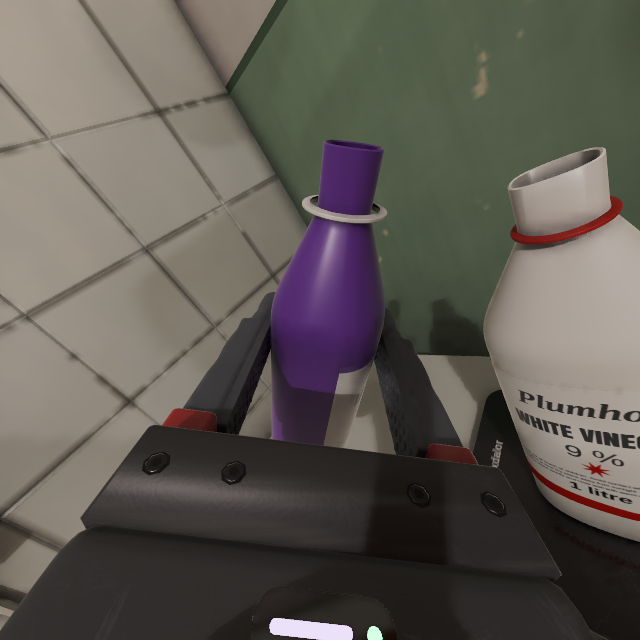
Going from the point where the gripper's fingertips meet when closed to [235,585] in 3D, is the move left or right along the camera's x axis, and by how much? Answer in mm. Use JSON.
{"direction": "left", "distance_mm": 16}

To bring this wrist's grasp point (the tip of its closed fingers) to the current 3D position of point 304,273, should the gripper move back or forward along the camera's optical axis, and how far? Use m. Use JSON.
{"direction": "back", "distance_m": 0.066}

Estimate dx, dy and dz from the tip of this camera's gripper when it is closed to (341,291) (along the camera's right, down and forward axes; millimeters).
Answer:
(4, -5, -68)

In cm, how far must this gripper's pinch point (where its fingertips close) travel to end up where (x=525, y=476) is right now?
22.6

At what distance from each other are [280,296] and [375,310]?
39mm

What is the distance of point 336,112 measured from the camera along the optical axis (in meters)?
0.409

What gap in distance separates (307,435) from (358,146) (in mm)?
137

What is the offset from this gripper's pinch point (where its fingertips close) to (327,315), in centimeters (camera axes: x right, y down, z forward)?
(-0.1, 0.3, -6.6)

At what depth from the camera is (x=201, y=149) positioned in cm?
44.4

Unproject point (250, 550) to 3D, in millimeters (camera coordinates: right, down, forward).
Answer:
(-11, 36, 42)

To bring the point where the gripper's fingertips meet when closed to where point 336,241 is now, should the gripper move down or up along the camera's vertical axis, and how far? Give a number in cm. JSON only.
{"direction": "up", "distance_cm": 2.3}

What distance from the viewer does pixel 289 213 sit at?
55.9cm

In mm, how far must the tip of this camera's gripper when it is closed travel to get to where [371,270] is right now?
67

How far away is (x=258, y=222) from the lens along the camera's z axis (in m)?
0.507

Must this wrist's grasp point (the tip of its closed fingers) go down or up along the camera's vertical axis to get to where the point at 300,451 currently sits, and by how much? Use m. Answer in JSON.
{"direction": "down", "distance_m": 0.034}

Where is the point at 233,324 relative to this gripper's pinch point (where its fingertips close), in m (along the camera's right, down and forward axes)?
(-0.153, 0.013, 0.293)

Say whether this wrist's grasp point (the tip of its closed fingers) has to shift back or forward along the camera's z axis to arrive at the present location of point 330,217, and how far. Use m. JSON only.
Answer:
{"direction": "back", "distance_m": 0.074}

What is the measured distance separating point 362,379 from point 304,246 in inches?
2.56

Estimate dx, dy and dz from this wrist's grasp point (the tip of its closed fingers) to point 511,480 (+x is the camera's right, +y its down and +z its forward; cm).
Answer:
(16.0, 14.3, 6.2)

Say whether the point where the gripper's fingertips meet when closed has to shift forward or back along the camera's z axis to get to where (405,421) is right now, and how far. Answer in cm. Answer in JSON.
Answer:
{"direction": "back", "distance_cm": 8.0}
